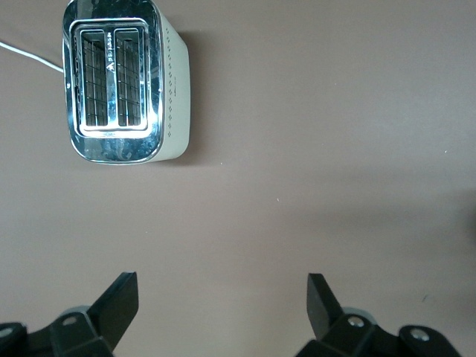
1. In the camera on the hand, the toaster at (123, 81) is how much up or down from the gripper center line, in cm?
up: 19.6 cm
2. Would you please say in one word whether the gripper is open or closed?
Open
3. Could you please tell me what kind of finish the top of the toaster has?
Shiny, mirror-like metal
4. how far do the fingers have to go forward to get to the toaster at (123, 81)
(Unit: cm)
31.3 cm
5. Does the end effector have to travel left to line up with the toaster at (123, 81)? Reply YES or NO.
YES
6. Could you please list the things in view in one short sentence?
A toaster with a white cord sits on a plain greyish surface, with two black gripper fingers at the bottom.
